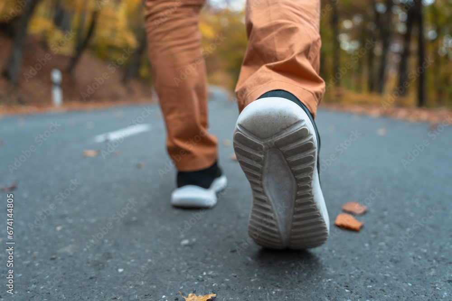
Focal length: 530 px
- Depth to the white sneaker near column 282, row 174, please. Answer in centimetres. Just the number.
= 89.7
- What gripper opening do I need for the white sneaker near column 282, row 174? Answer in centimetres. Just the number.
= 11.7
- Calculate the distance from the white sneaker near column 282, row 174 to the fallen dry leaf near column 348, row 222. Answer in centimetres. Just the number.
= 24.2
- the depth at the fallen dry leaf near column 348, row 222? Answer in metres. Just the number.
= 1.057
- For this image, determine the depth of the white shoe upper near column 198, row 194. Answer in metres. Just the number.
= 1.136
